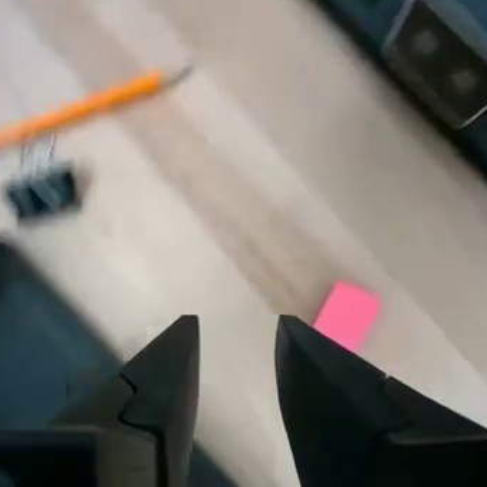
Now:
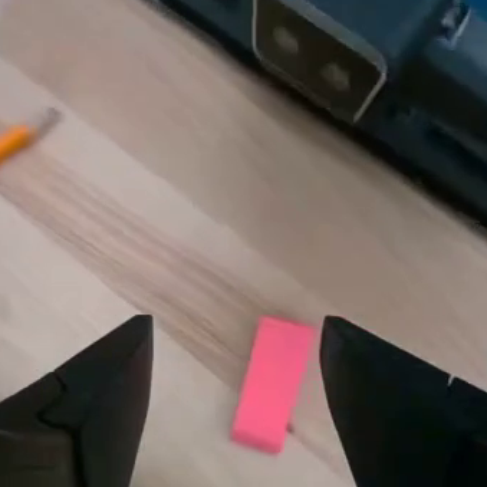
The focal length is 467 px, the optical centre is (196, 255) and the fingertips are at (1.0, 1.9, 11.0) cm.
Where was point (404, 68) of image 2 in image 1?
out of view
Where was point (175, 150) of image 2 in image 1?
[290, 121]
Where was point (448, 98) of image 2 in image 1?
out of view
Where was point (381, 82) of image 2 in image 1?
out of view
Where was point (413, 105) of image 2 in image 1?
out of view
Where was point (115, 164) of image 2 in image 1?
[234, 123]
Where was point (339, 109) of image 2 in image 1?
[451, 113]
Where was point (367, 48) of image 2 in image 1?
out of view
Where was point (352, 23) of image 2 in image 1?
out of view
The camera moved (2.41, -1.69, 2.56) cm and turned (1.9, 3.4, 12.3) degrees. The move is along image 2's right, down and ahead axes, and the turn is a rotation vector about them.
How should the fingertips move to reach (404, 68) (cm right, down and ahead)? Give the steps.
Match in image 1: out of view, so can't triangulate
Depth ≈ 12.6 cm
Right of the camera = (x - centre x) × depth / focal length = (404 - 196) × 12.6 / 467 = 5.6 cm
Down from the camera = (y - centre y) × depth / focal length = (68 - 255) × 12.6 / 467 = -5.0 cm
Offset = (right, down, depth) - fingertips = (5.6, -5.0, 12.6) - (1.0, 1.9, 11.0) = (4.6, -6.9, 1.6) cm
Between the fingers? no
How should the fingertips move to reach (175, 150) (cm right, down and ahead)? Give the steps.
Match in image 1: (290, 121)
Lens distortion: small
With the camera's turn undone = (290, 121) rotated by (-1.9, -3.4, -12.3) degrees = (233, 125)
Disparity in x = 233 - 175 = 58 px
Pixels from centre = 233 - 196 = 37 px
Depth = (focal length × move right - pixels from centre × move ahead) / disparity = (467 × 2.41 - 37 × 2.56) / 58 = (1125.47 - 94.72) / 58 = 1030.75 / 58 = 17.8 cm
Right of the camera = (x - centre x) × depth / focal length = (175 - 196) × 17.8 / 467 = -0.8 cm
Down from the camera = (y - centre y) × depth / focal length = (150 - 255) × 17.8 / 467 = -4.0 cm
Offset = (right, down, depth) - fingertips = (-0.8, -4.0, 17.8) - (1.0, 1.9, 11.0) = (-1.8, -5.9, 6.8) cm
Between the fingers? no
